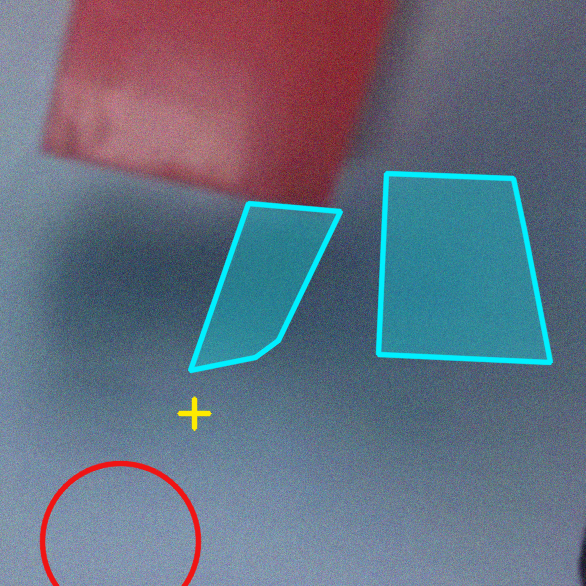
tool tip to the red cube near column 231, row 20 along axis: 32mm
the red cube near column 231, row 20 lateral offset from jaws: Right 7mm
